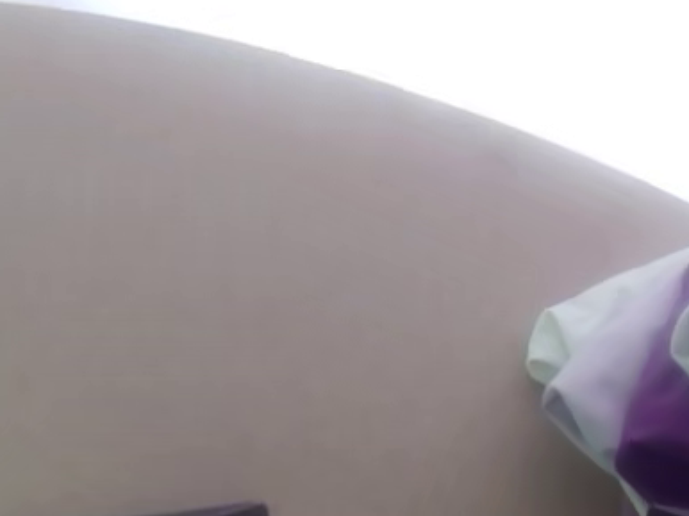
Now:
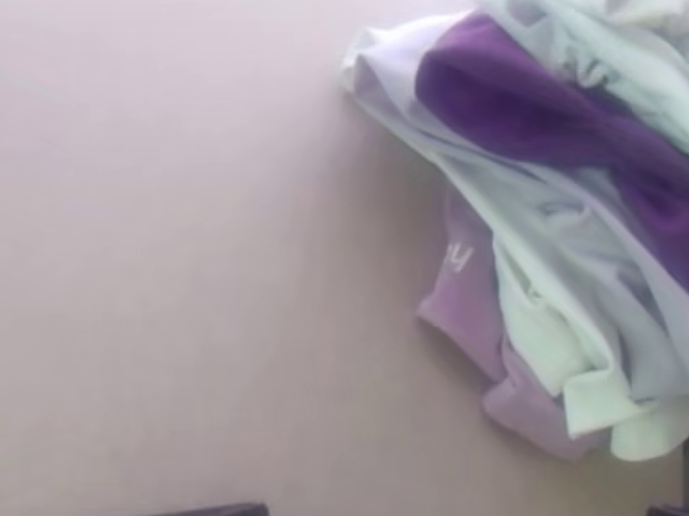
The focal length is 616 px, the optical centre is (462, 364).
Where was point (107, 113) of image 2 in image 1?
[291, 412]
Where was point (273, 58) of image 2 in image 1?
[454, 336]
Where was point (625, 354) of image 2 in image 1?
out of view
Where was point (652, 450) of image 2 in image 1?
out of view
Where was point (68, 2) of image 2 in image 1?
[226, 251]
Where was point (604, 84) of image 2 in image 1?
out of view
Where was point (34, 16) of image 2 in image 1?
[191, 268]
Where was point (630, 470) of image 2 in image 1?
out of view
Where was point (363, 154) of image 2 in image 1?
[546, 454]
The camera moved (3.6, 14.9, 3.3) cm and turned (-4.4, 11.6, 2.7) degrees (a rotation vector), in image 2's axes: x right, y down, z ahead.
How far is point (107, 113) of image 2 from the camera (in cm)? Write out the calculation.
Same point in image 1: (291, 412)
Lens distortion: too large to triangulate
Estimated depth ~ 28.2 cm
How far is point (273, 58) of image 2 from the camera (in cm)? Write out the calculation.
Same point in image 1: (454, 336)
Lens distortion: too large to triangulate
Estimated depth ~ 34.1 cm
